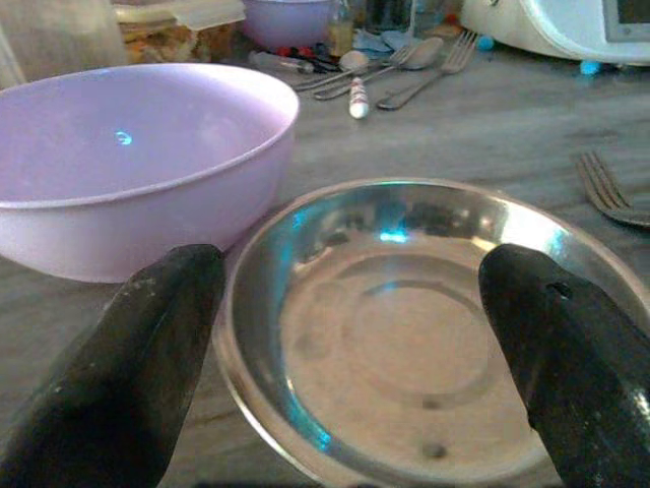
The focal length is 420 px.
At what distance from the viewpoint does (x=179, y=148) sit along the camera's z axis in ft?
0.720

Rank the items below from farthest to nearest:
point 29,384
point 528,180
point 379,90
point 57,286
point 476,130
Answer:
point 379,90 > point 476,130 > point 528,180 > point 57,286 > point 29,384

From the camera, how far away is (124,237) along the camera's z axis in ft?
0.416

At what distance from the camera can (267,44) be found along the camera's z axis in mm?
458

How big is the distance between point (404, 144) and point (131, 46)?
0.258m

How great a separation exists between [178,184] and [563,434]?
110mm

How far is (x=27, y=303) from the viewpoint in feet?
0.560

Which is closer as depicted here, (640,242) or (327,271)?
(327,271)

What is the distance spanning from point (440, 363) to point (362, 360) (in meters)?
0.028

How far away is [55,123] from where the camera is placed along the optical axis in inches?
7.78

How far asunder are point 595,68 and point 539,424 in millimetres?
461

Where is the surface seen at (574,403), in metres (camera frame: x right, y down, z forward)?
(0.039, 0.026, 0.065)

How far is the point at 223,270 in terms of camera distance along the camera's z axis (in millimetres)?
101

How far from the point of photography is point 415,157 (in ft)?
0.906

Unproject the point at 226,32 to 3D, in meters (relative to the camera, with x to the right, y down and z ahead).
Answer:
(-0.100, -0.209, 0.399)

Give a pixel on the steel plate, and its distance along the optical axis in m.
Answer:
(396,315), 0.163 m

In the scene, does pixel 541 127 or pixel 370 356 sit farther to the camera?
pixel 541 127

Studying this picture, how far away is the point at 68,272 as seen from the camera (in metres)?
0.140
